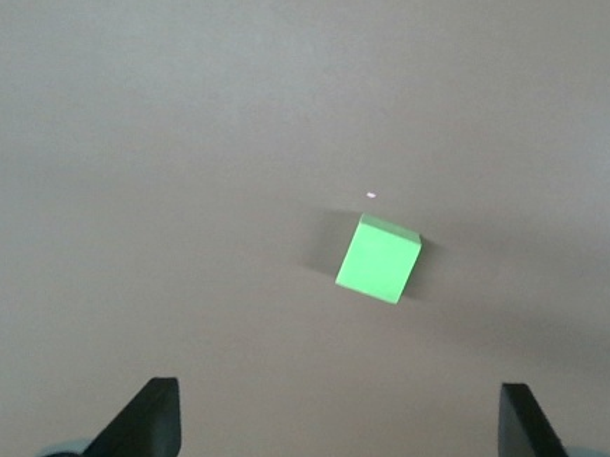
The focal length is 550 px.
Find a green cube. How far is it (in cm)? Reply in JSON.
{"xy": [384, 248], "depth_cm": 49.1}
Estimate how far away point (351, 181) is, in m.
0.541
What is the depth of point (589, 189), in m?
0.534
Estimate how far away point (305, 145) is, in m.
0.538
